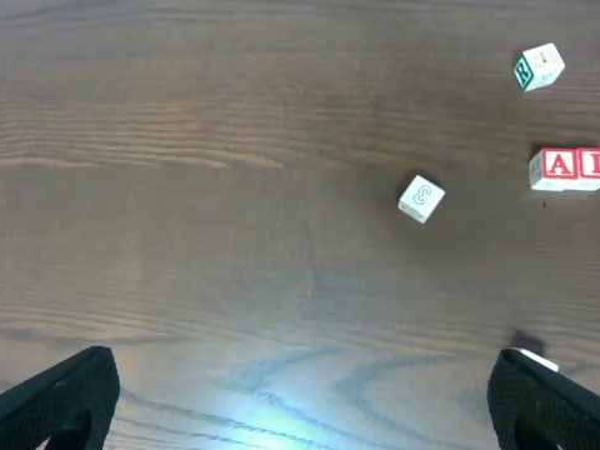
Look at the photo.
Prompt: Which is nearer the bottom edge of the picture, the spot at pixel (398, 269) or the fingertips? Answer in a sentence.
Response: The fingertips are nearer the bottom of the picture than the spot at pixel (398, 269).

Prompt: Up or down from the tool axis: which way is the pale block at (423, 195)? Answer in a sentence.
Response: To aim directly at the pale block at (423, 195), the end effector must shift, in its own frame, down.

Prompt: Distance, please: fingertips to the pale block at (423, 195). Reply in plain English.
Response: Straight-line range from the fingertips to the pale block at (423, 195): 12.1 in.

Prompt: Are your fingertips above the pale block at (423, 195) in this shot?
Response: No.

